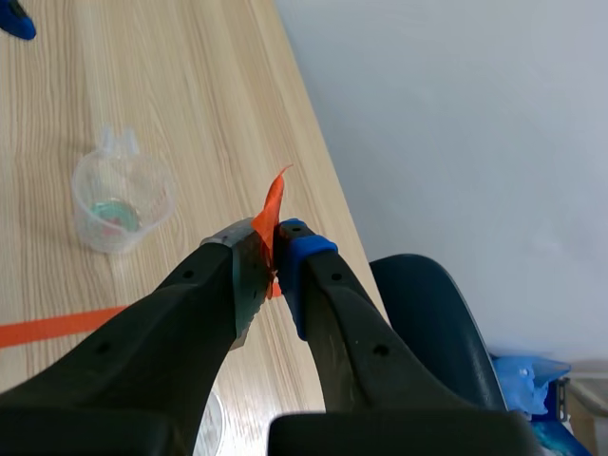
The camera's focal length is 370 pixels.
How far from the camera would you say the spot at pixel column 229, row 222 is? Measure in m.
I'd estimate 0.508 m.

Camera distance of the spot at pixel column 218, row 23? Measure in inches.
26.5 in or so.

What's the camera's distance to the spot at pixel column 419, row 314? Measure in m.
It's 0.625 m away.

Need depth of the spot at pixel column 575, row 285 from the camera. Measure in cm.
I'd say 134.2 cm.

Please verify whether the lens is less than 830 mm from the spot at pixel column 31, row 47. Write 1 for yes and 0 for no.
1

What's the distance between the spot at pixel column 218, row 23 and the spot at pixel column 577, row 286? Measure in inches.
Close to 57.3 in.

